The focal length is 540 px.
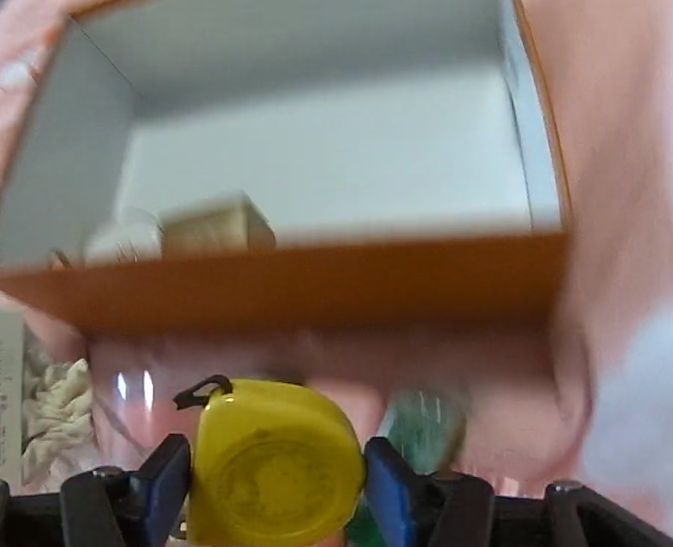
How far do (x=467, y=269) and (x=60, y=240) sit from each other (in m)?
0.261

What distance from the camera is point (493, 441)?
258 millimetres

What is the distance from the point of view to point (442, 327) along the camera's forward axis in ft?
0.980

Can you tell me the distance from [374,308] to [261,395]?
0.519ft

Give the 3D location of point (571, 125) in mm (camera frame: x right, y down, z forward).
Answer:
(124, -78, 265)

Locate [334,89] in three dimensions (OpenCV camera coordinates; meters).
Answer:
(0.000, -0.136, 0.395)

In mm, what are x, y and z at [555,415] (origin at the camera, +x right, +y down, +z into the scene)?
(109, 67, 252)

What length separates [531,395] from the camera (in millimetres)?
263

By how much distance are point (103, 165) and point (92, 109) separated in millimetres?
44

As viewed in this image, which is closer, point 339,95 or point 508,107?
point 508,107

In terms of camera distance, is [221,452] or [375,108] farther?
[375,108]

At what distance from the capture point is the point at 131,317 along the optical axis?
316 millimetres

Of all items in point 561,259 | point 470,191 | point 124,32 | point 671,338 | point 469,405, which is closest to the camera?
point 671,338

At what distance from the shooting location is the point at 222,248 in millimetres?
226

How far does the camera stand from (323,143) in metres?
0.377

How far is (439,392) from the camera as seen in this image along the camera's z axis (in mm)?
281

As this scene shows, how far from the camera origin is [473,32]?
0.366m

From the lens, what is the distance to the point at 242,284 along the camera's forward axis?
10.22 inches

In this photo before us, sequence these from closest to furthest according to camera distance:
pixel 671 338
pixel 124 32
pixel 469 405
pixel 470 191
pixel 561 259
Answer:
1. pixel 671 338
2. pixel 561 259
3. pixel 469 405
4. pixel 470 191
5. pixel 124 32

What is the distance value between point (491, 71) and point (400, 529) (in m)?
0.342

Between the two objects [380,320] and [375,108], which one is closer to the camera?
[380,320]

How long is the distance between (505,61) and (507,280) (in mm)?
187

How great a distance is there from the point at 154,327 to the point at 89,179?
12.9cm
